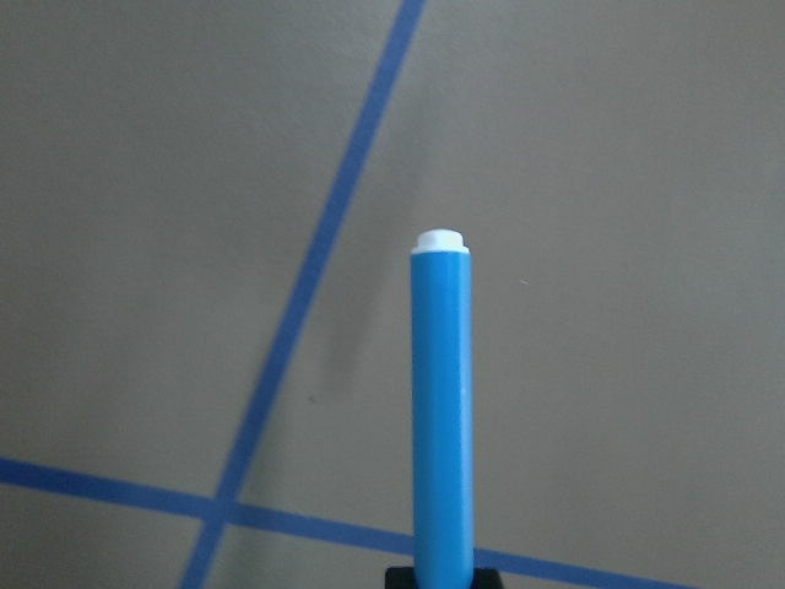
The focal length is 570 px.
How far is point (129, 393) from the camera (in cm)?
22.8
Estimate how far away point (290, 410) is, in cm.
24.9
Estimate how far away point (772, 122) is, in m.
0.319
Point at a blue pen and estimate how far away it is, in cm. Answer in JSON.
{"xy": [439, 257], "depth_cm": 13.1}
